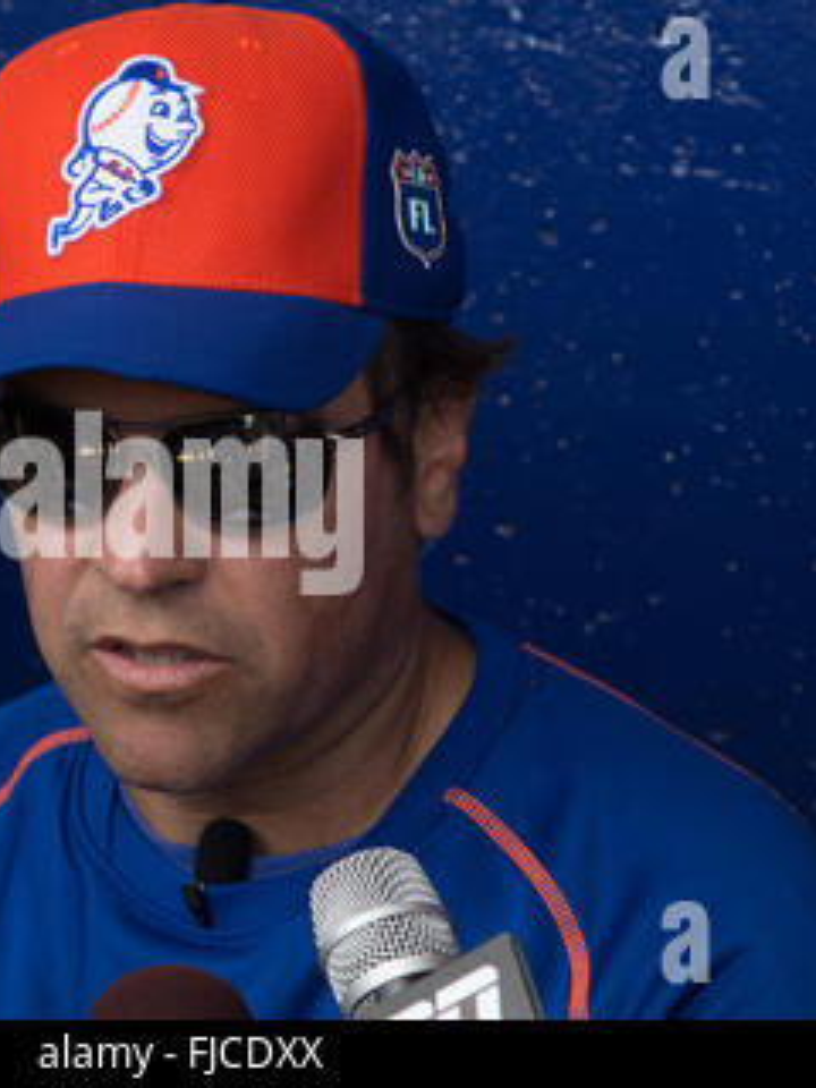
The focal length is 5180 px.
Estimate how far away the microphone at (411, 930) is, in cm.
150.3
